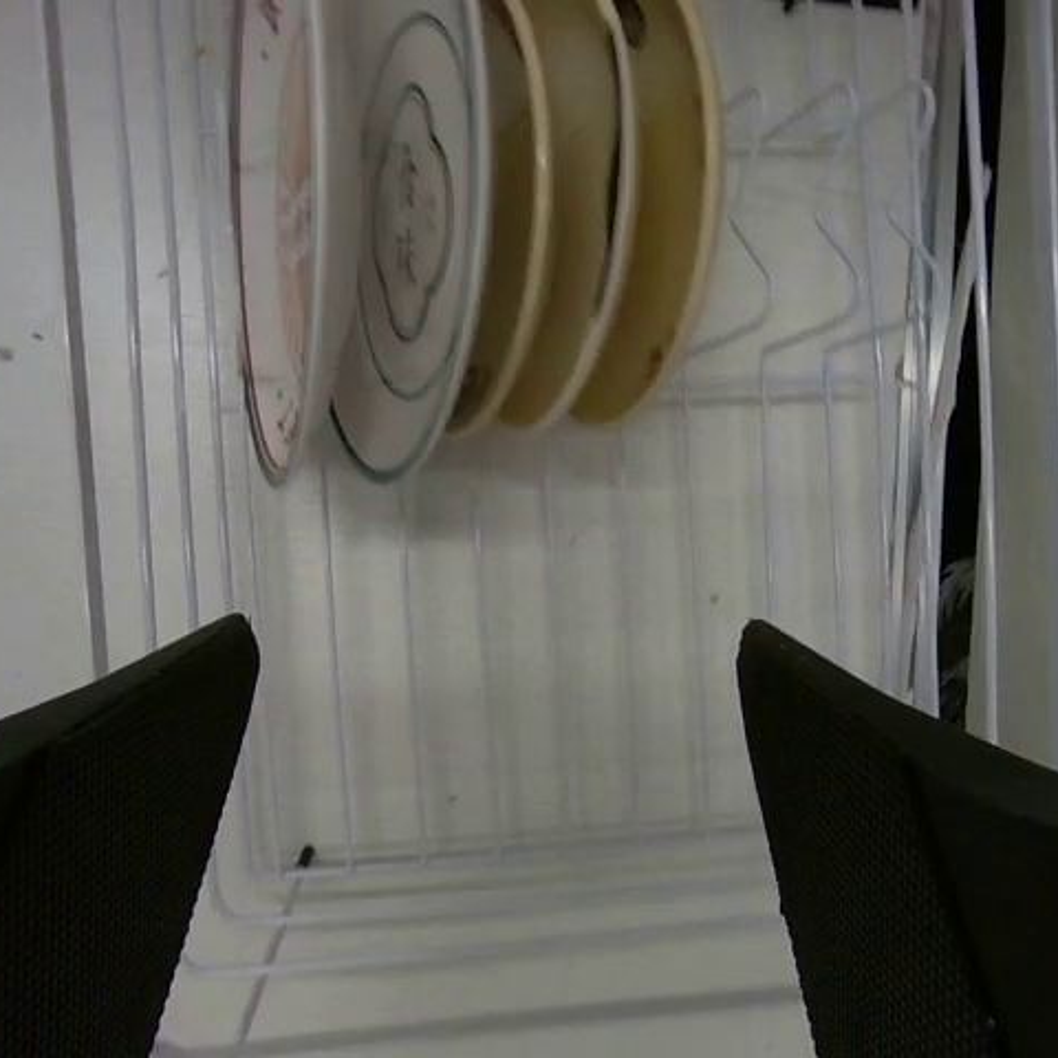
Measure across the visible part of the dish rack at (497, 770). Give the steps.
Actual size: about 37.6 cm
Edge pixels: (84, 528), (937, 510)
Apparent size = sqrt((937 - 84)^2 + (528 - 510)^2) = 853 px
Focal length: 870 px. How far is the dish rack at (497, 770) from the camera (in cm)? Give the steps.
Depth = focal length * actual size / apparent size = 870 * 37.6 / 853 = 38.3 cm
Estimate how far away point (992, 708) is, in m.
0.394
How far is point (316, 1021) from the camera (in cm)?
38.0
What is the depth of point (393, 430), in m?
0.280
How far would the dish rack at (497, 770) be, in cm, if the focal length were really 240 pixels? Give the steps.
Depth = focal length * actual size / apparent size = 240 * 37.6 / 853 = 10.6 cm
